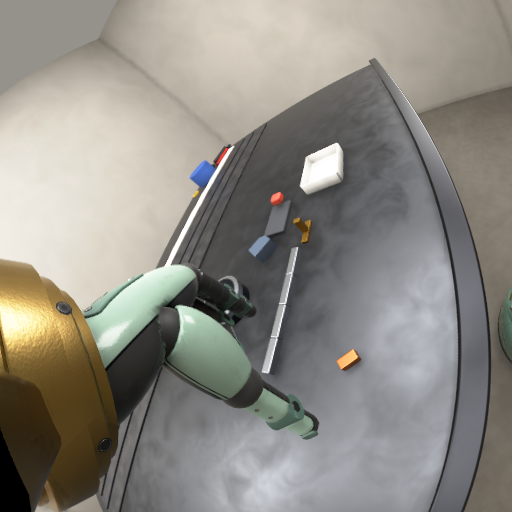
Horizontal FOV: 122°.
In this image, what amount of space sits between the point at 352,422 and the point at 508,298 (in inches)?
32.05

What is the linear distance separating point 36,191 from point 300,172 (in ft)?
5.656

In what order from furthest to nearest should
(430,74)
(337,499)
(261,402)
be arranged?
1. (430,74)
2. (337,499)
3. (261,402)

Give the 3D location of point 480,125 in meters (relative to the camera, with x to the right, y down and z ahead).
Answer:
(1.667, -0.969, 1.024)

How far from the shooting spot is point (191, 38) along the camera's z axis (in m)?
1.491

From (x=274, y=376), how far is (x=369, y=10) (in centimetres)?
228.2

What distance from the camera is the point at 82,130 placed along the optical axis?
4.571ft

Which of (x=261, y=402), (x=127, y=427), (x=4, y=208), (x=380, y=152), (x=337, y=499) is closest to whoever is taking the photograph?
(x=261, y=402)

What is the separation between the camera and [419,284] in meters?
0.266

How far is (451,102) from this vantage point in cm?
131.1

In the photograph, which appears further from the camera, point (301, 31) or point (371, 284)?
point (301, 31)

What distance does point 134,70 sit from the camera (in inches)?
69.61

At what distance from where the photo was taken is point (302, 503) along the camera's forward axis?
0.186 metres

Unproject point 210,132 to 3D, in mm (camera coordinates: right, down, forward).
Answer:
(-511, -1386, 2416)

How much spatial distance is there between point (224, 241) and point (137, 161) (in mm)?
1562

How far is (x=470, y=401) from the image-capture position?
13.6 centimetres

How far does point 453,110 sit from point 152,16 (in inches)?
110.92

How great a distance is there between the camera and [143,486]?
0.352 metres

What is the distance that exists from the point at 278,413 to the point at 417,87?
2.412 metres

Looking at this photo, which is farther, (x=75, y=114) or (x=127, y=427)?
(x=75, y=114)

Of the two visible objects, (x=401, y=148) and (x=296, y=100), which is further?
(x=296, y=100)

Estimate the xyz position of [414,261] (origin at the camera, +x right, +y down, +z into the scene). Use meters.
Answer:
(0.223, 0.008, 0.287)

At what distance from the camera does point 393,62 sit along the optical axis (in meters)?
1.274
